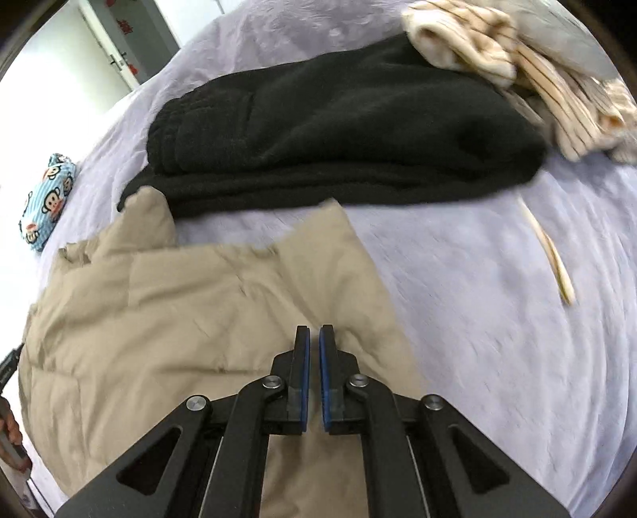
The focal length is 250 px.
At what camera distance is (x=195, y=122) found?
22.8 cm

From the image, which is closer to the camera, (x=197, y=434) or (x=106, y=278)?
(x=197, y=434)

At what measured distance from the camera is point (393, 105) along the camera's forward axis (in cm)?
17.0

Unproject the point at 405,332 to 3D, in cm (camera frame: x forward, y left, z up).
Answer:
(16.3, -6.6, -4.2)

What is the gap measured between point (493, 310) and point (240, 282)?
0.190 m

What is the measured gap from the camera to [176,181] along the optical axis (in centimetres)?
23.7

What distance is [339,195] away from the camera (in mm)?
206

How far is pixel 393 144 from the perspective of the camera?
0.173m

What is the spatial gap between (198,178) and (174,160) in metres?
0.045

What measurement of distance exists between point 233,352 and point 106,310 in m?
0.113

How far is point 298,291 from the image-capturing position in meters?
0.148

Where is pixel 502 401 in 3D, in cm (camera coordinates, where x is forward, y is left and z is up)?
(12.4, -14.2, -9.7)

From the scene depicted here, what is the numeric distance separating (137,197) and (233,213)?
10.0cm

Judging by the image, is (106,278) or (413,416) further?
(106,278)

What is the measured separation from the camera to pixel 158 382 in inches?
4.61

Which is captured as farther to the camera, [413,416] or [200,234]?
[200,234]

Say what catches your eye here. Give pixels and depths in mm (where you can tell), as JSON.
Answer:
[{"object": "thin beige strip", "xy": [554, 263]}, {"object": "folded black fleece", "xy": [337, 130], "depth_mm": 186}, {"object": "jacket", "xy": [180, 318], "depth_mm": 141}]

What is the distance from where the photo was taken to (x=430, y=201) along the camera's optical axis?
18.9 cm
